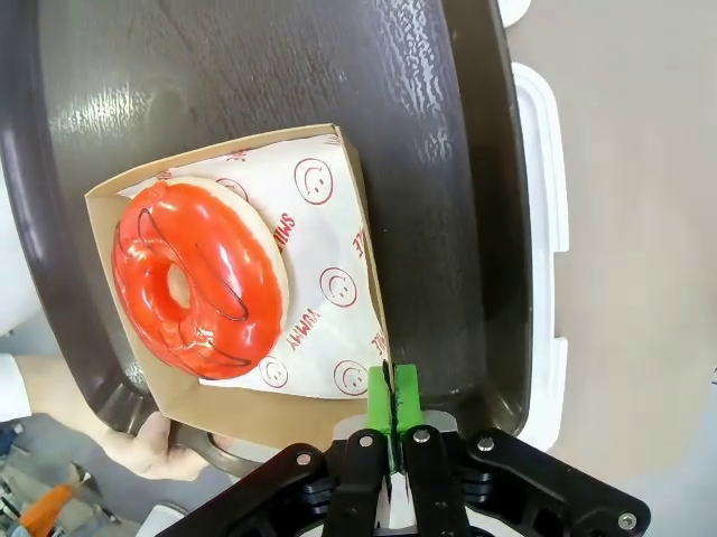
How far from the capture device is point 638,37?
282 mm

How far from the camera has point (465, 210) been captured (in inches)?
6.89

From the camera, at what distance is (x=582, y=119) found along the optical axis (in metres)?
0.328

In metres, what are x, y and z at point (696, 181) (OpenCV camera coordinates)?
(0.365, -0.099, 0.320)

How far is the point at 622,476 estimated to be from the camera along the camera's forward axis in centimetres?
48.4

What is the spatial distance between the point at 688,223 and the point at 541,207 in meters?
0.190

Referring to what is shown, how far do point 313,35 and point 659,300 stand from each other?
449mm

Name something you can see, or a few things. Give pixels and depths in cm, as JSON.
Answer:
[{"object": "red donut", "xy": [201, 280], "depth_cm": 15.0}, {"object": "dark tray", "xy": [280, 66], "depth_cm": 16.5}, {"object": "cardboard box", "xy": [241, 416], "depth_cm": 20.5}]

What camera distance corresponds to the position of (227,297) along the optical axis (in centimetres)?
15.0

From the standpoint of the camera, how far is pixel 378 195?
0.579 feet

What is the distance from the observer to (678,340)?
0.388 m

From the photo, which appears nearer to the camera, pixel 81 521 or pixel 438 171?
pixel 438 171

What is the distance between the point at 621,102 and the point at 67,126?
461 mm

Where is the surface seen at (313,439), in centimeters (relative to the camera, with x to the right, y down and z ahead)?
(-2.2, 8.0, 18.4)

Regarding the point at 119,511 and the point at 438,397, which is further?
the point at 119,511

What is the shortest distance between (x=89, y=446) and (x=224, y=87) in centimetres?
319.9

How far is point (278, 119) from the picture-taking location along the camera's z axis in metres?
0.172

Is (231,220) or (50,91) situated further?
(50,91)
